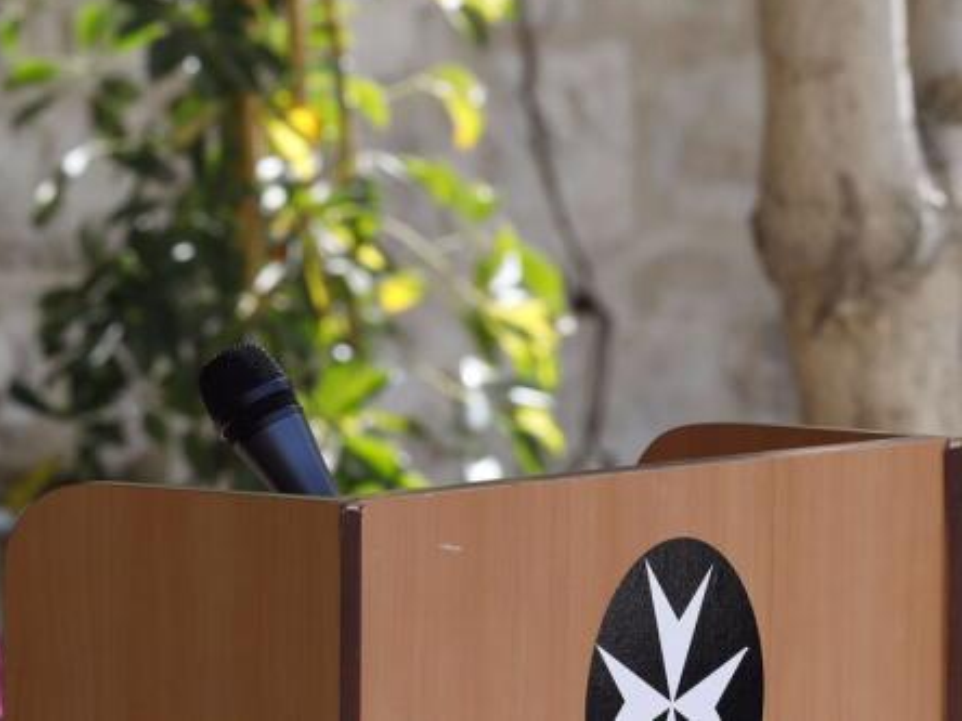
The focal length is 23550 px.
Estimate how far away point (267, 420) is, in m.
10.05
